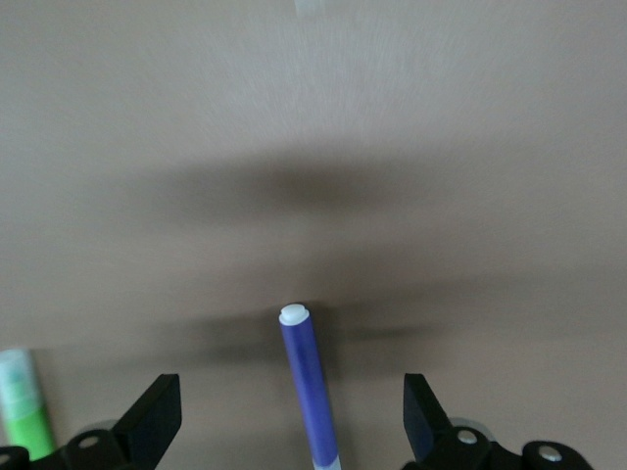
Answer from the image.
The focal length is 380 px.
How do the surface at 259,75 and the surface at 200,272 compare, which is closer to the camera?
Of the two, the surface at 259,75 and the surface at 200,272, the one nearest the camera is the surface at 259,75.
